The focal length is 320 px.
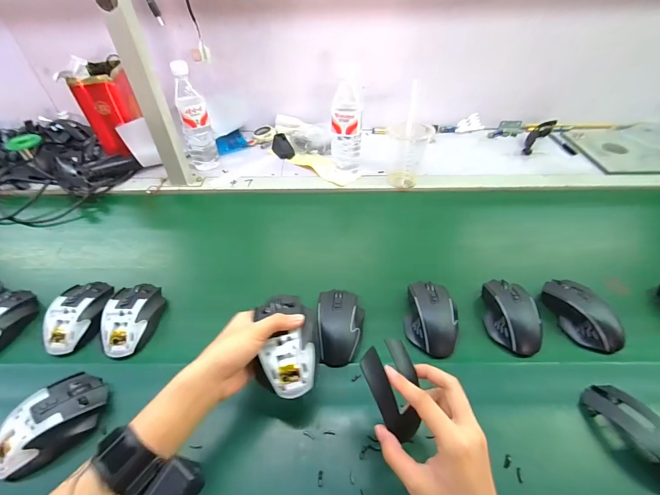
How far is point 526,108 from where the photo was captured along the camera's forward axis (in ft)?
2.94

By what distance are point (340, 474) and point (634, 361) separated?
41.6 centimetres

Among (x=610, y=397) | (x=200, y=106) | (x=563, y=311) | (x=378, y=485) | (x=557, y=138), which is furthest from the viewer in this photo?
(x=557, y=138)

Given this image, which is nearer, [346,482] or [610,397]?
[346,482]

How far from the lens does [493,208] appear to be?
0.66m

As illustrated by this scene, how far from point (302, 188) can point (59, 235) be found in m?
0.49

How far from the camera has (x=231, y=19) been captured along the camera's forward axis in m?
0.73

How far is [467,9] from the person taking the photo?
28.66 inches

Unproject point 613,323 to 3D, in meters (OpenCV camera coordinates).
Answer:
(0.391, 0.105, 0.458)

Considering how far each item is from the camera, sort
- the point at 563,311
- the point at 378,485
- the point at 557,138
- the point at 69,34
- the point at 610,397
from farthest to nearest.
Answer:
the point at 557,138, the point at 69,34, the point at 563,311, the point at 610,397, the point at 378,485

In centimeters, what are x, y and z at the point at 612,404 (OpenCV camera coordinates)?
(32.7, 18.2, 38.4)

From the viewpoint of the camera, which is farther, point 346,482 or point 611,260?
point 611,260

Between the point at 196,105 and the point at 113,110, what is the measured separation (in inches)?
8.24

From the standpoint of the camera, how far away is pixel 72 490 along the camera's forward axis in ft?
0.82

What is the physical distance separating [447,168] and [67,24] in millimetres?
955

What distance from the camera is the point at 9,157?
80.2 cm

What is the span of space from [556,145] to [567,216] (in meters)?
0.44

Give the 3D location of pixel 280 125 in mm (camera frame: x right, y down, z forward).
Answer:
(-135, -330, 879)

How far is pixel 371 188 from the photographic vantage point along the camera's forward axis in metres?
0.74

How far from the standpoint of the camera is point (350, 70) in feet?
2.70

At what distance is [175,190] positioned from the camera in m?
0.73

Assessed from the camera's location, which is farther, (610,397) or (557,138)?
(557,138)

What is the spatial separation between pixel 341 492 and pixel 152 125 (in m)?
0.67
